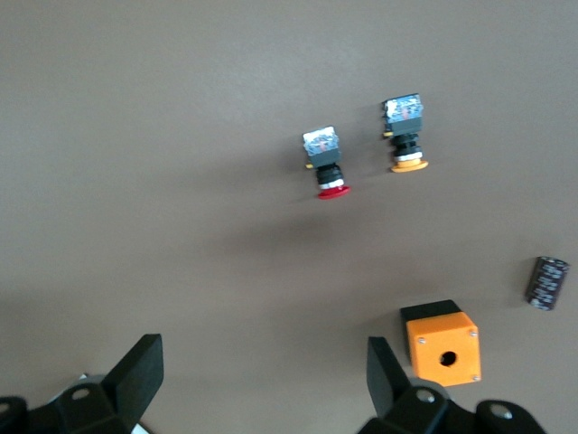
What's the depth to the surface at (96, 407)? [centimeters] No need to be exact. Number only.
Answer: 10
How far off is the surface at (405, 154) from whoever took this picture? [centimeters] No need to be exact. Number only.
Answer: 38
What's the distance from my viewpoint to the surface at (331, 285)? [centimeters] No need to be exact. Number only.
Answer: 45
